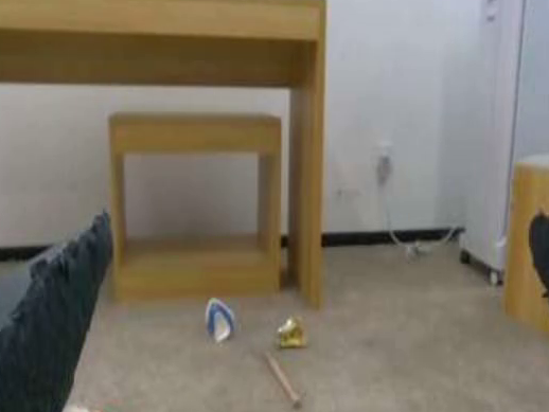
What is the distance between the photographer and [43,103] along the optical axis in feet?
6.783

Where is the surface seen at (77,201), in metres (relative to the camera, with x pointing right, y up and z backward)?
(-0.819, 0.011, -2.126)

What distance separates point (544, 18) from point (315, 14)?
2.853 feet

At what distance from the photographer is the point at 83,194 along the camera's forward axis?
6.982 ft

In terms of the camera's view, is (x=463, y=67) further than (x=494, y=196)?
Yes

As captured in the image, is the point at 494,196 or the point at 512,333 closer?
the point at 512,333

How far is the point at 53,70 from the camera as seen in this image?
1.790 meters

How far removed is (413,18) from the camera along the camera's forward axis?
2.350 metres

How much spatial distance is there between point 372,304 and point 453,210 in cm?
92.8

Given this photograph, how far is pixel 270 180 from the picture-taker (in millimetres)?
1858

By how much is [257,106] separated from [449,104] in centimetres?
93.1

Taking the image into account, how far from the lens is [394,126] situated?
2.387 m

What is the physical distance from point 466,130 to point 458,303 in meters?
0.899

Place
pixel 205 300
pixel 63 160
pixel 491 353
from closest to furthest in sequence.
1. pixel 491 353
2. pixel 205 300
3. pixel 63 160

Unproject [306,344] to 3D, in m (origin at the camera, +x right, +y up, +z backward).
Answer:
(0.094, -0.306, -1.477)

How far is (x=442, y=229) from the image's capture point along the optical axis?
248.8cm

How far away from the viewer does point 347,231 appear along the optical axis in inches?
94.40

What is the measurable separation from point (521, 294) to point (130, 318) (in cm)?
128.0

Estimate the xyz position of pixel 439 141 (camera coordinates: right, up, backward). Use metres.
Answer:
(0.790, 0.231, -2.440)

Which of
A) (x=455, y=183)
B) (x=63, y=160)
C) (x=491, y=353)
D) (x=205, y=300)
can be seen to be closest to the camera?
(x=491, y=353)

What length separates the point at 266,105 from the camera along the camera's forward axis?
226.8 centimetres

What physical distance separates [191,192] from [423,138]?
110.6 centimetres

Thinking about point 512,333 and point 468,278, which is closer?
point 512,333
